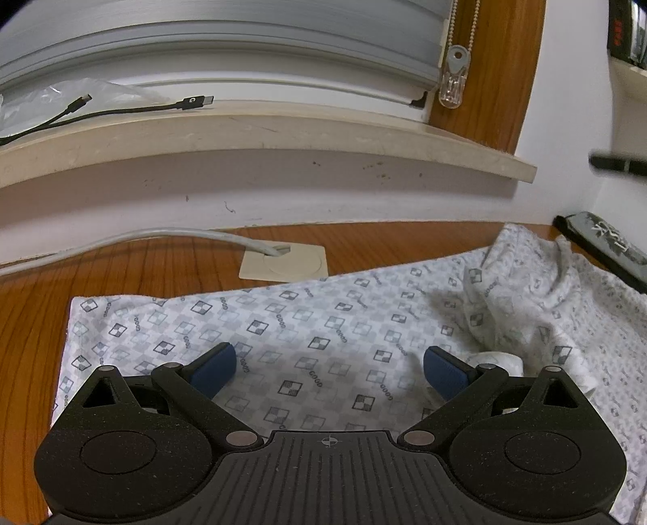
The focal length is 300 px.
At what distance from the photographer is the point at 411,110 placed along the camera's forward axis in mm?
362

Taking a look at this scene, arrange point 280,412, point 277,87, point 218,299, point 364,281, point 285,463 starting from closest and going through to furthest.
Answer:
point 285,463 < point 280,412 < point 218,299 < point 364,281 < point 277,87

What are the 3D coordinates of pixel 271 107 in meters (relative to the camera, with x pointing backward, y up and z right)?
(-0.227, 0.144, -0.050)

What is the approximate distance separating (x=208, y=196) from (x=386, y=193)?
0.598ft

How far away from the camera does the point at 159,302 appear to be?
0.545 ft

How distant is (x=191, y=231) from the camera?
0.716 ft

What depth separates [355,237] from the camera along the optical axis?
29.1 cm

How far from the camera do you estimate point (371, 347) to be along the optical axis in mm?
170

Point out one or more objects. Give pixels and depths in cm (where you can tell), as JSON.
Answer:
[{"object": "white garment", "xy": [306, 322], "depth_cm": 17.7}, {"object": "beige floor plate", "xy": [282, 263], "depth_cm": 23.5}, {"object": "wooden table", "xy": [28, 322]}, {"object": "grey cable", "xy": [161, 233]}, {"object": "window sill", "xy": [282, 133]}]

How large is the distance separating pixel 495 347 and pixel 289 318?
0.134 meters

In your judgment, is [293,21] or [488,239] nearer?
[293,21]

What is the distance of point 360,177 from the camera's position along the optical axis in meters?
0.291

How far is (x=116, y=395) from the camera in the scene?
0.068m

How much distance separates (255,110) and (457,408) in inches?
8.60

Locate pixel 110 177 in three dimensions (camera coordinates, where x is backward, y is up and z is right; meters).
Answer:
(-0.190, 0.080, -0.178)

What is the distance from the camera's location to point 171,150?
0.168m

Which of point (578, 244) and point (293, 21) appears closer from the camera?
point (293, 21)

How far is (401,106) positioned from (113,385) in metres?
0.418
